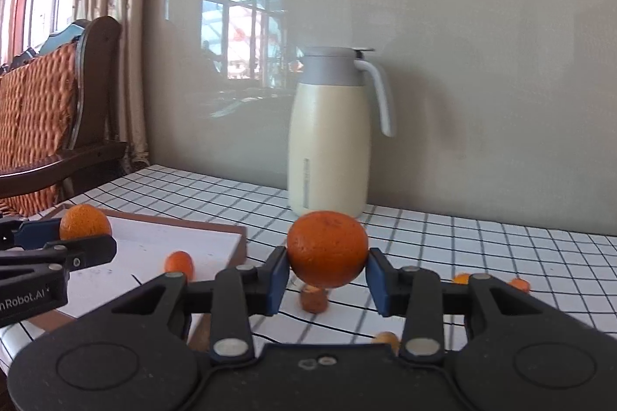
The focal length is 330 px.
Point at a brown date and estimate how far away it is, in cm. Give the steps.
Pixel: (314, 298)
Endpoints: (299, 296), (328, 304)
Apparent size = sqrt((328 - 299)^2 + (304 - 296)^2) = 30 px
True size ≈ 3.1 cm
Distance = focal length * true size / apparent size = 330 * 3.1 / 30 = 34.1 cm
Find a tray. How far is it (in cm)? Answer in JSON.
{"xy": [195, 243], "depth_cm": 40.4}
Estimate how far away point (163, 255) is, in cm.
38.6
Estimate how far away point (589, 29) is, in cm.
39.3
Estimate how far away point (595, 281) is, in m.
0.33
